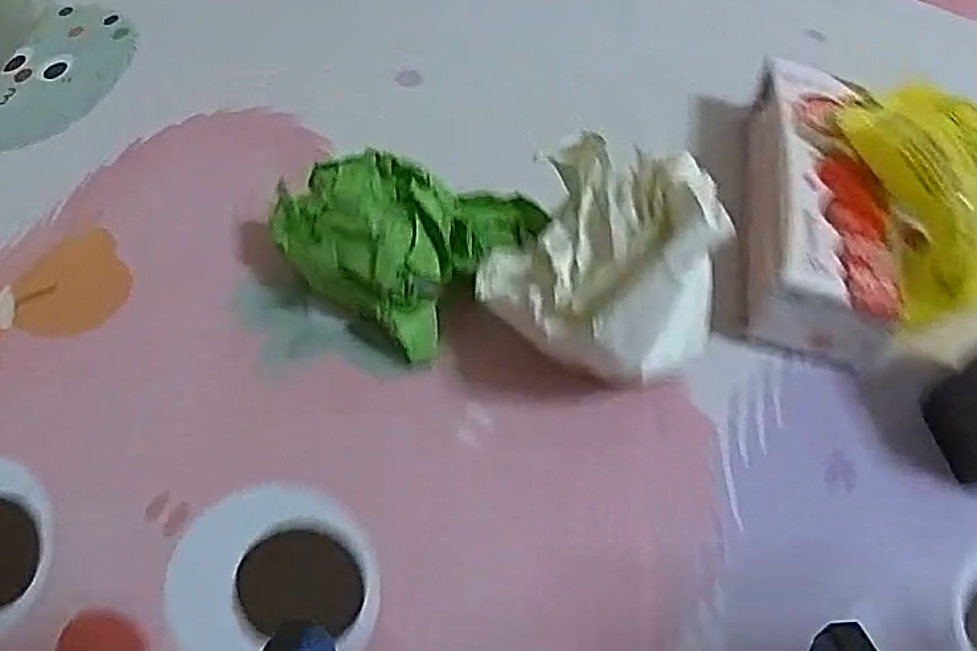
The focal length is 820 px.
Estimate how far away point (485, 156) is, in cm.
32.1
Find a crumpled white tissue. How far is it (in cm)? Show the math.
Location: (615, 270)
Edges: (560, 362), (685, 151)
Apparent size = √((685 − 560)² + (362 − 151)²) = 245 px
Physical size ≈ 7.6 cm
Depth = focal length × physical size / apparent size = 820 × 7.6 / 245 = 25.4 cm
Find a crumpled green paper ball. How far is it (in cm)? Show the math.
Location: (390, 237)
Edges: (336, 313), (435, 176)
Apparent size = √((435 − 336)² + (313 − 176)²) = 169 px
Physical size ≈ 5.8 cm
Depth = focal length × physical size / apparent size = 820 × 5.8 / 169 = 28.1 cm
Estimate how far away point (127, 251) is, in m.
0.280
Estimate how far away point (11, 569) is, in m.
0.221
